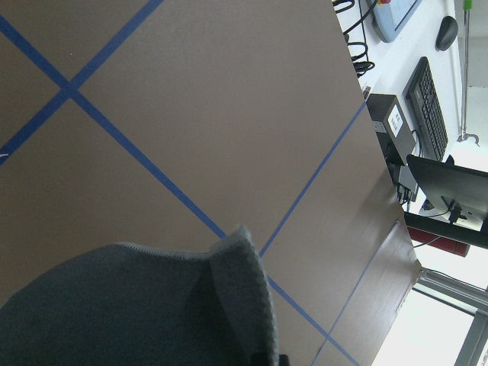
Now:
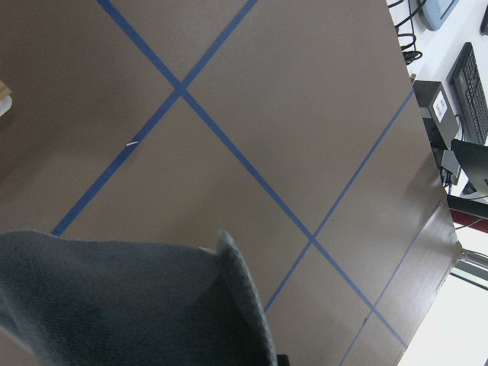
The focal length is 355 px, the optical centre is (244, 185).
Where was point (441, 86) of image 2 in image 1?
[396, 100]
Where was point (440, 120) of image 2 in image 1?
[396, 134]
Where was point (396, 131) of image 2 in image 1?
[348, 146]
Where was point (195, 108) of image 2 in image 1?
[92, 114]
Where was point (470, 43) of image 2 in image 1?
[425, 58]
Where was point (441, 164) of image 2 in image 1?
[398, 180]
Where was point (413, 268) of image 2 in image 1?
[371, 290]
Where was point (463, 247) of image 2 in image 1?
[423, 265]
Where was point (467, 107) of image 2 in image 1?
[423, 122]
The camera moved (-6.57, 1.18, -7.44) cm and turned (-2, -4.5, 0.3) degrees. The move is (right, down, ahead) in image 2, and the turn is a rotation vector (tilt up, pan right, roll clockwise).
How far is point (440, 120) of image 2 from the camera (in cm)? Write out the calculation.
Same point in image 1: (396, 134)
Lens distortion: small
Corrected for the turn = (396, 134) rotated by (2, 4.5, -0.3) degrees = (431, 118)
Shift in x = 431 - 440 = -9 px, too small to triangulate
Depth ≈ 96.7 cm
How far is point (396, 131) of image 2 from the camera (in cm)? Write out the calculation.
Same point in image 1: (348, 146)
Lens distortion: small
Corrected for the turn = (348, 146) rotated by (2, 4.5, -0.3) degrees = (379, 132)
Shift in x = 379 - 396 = -17 px
Pixels from centre = 379 - 244 = 135 px
Depth = (focal length × move right - pixels from centre × move ahead) / shift = (355 × (-6.57) - 135 × (-7.44)) / (-17) = (-2332.35 - (-1004.4)) / (-17) = -1327.95 / (-17) = 78.1 cm
